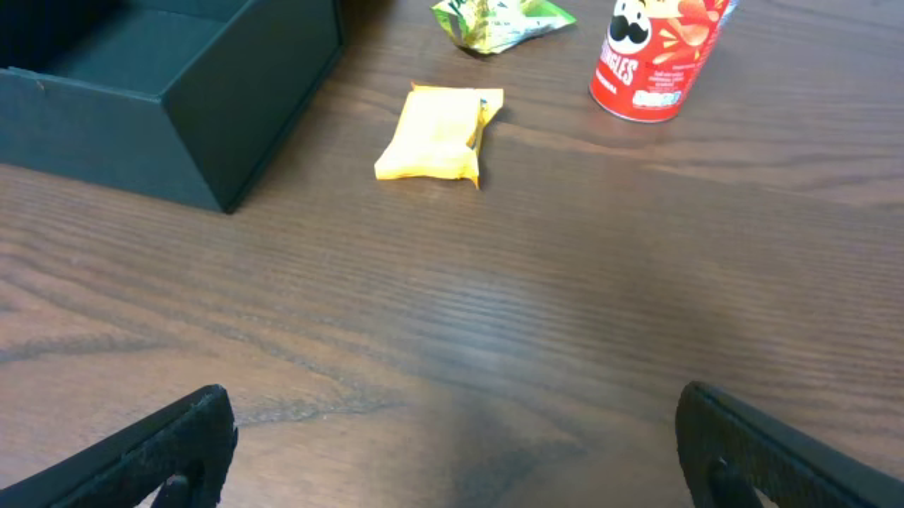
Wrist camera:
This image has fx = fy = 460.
The lateral shift required before the jaws line up with the can is 126 millimetres right.
Ignoring sideways offset, the yellow Apollo cake packet at pixel 447,113 is ahead of the fingertips along the gripper's pointing direction by 217 millimetres.
Distance from the fingertips to the green packet at pixel 488,26: 323 millimetres.
